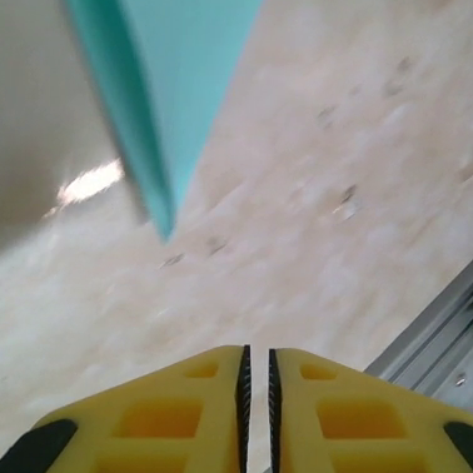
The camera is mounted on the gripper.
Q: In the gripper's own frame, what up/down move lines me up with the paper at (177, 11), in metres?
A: up by 0.059
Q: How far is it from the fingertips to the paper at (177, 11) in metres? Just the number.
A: 0.083
